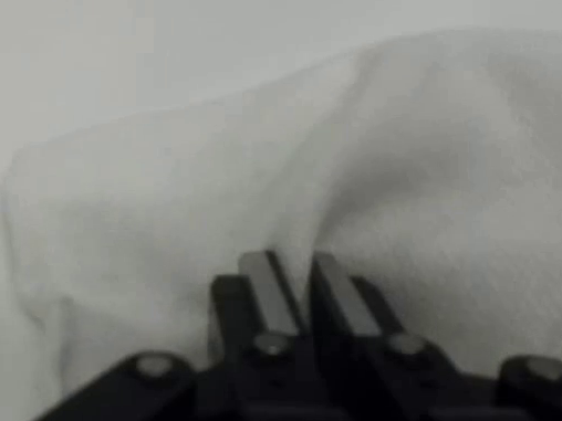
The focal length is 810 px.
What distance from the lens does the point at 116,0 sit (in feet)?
0.86

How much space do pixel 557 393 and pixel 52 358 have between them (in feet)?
0.33

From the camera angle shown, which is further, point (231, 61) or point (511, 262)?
point (231, 61)

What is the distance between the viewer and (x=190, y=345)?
170 mm

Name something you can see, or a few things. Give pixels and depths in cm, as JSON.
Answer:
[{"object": "towel", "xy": [491, 156], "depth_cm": 17.6}]

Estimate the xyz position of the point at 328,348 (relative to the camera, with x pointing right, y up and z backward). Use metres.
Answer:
(0.008, -0.026, -0.154)

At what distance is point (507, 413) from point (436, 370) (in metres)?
0.02

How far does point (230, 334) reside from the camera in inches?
5.59

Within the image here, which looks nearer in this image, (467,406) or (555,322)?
(467,406)

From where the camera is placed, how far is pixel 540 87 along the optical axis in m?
0.18

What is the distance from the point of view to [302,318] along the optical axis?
160 millimetres

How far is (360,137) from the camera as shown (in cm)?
17.6

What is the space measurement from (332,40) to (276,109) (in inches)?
2.19

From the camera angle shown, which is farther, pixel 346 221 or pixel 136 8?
pixel 136 8

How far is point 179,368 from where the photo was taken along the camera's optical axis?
119 mm

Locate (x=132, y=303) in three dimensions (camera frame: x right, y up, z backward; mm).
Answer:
(-33, -20, -176)

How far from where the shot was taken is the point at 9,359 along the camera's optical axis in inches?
6.86

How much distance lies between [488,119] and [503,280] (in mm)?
35
